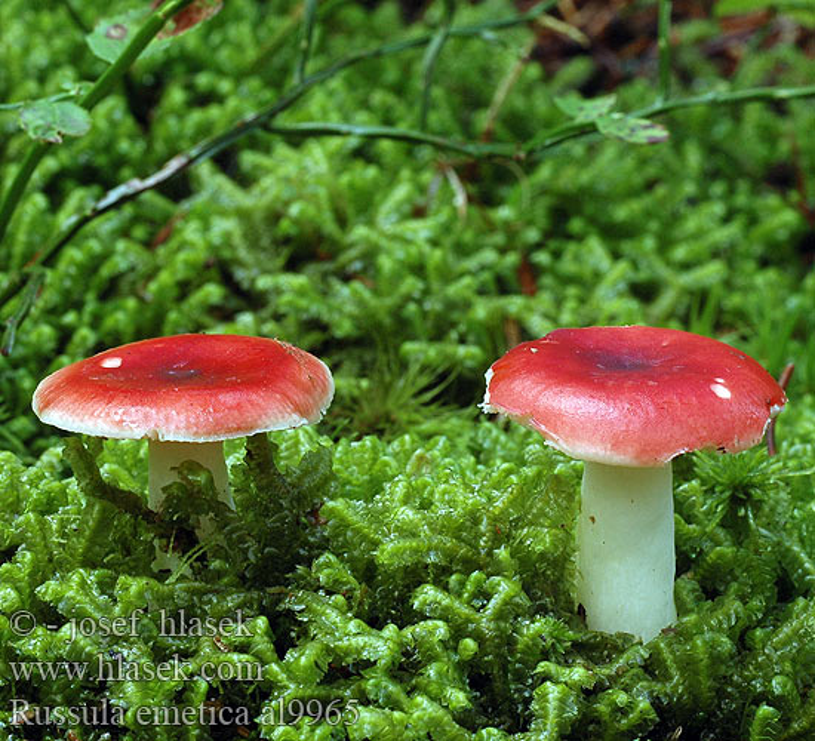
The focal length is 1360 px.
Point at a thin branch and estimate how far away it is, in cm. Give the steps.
Position in the image: (394, 137)
Edges: (267, 125), (516, 151)
Apparent size = √((516 − 267)² + (151 − 125)²) = 250 px
Physical size ≈ 6.7 cm
Distance = focal length × physical size / apparent size = 1360 × 6.7 / 250 = 36.4 cm
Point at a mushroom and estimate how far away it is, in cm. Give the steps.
Position in the image: (630, 445)
Edges: (627, 632), (633, 326)
Apparent size = √((633 − 627)² + (632 − 326)²) = 306 px
Physical size ≈ 5.8 cm
Distance = focal length × physical size / apparent size = 1360 × 5.8 / 306 = 25.8 cm
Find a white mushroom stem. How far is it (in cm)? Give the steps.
Position in the image: (627, 549)
Edges: (624, 466), (629, 632)
Apparent size = √((629 − 624)² + (632 − 466)²) = 166 px
Physical size ≈ 3.3 cm
Distance = focal length × physical size / apparent size = 1360 × 3.3 / 166 = 27.0 cm
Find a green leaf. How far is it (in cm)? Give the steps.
Position in the image: (54, 120)
Edges: (20, 119), (89, 120)
Apparent size = √((89 − 20)² + (120 − 119)²) = 69 px
Physical size ≈ 1.5 cm
Distance = focal length × physical size / apparent size = 1360 × 1.5 / 69 = 29.6 cm
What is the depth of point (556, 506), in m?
0.284
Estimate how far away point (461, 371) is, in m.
0.408
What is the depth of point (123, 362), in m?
0.269
